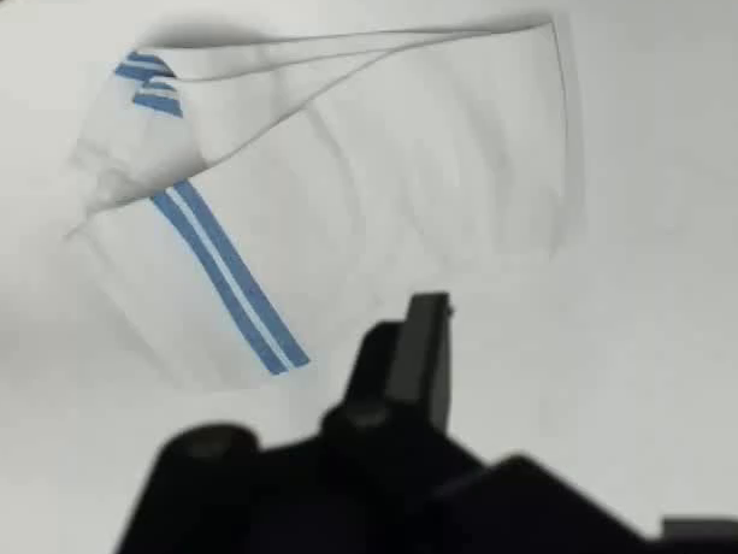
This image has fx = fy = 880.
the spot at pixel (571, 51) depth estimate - 48 centimetres
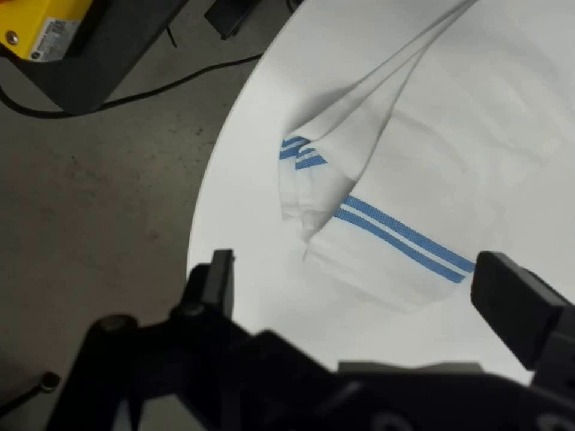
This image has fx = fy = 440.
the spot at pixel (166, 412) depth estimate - 155 centimetres
